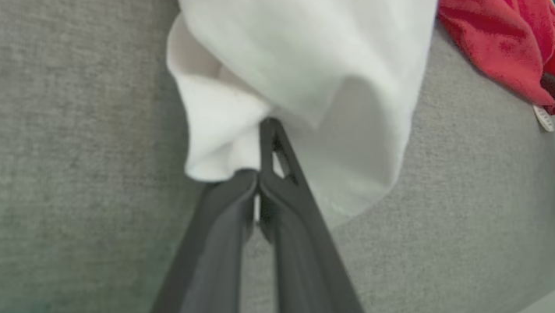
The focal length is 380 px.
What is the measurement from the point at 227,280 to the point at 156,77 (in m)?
0.054

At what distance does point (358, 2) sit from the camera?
8.0cm

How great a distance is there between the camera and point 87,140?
0.082 metres

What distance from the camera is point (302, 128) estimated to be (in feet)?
0.314

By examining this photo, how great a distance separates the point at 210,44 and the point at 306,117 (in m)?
0.029

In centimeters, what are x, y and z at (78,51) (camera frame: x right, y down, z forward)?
(-4.6, -2.4, 8.2)

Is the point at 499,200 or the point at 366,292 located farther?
the point at 499,200

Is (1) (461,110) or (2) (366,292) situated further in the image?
(1) (461,110)

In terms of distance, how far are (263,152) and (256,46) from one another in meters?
0.025

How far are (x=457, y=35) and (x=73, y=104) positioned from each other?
0.197m

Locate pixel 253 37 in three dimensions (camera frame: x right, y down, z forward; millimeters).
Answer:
(-5, -27, 82)

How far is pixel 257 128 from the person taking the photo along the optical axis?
0.095 meters

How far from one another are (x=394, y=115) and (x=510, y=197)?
0.172 metres

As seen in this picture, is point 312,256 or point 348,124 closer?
point 312,256

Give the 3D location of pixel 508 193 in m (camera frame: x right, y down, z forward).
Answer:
(0.128, 0.020, 0.223)

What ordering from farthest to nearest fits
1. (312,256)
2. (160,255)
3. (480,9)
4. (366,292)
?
(480,9) → (366,292) → (160,255) → (312,256)

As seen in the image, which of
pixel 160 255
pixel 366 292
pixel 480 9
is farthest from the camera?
pixel 480 9

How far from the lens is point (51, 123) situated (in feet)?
0.254

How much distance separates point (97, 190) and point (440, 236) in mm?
142

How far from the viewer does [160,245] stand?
0.301 feet

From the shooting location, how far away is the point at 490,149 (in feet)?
0.704

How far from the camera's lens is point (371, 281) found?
13.9 centimetres

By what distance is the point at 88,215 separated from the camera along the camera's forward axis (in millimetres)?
81
